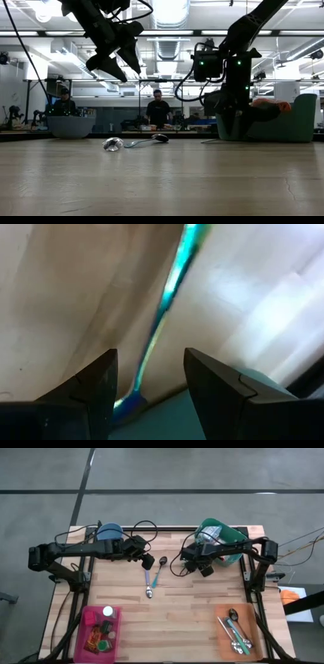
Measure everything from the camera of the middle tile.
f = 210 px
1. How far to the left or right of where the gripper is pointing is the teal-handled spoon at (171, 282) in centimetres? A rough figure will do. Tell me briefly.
About 1 centimetre right, I think.
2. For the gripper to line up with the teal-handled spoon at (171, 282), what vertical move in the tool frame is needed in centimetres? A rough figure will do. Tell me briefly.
Go 4 centimetres up.
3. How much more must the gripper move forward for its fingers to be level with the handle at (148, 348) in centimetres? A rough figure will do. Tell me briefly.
Looks like 2 centimetres.
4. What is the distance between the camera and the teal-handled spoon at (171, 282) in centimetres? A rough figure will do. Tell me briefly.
That's 11 centimetres.
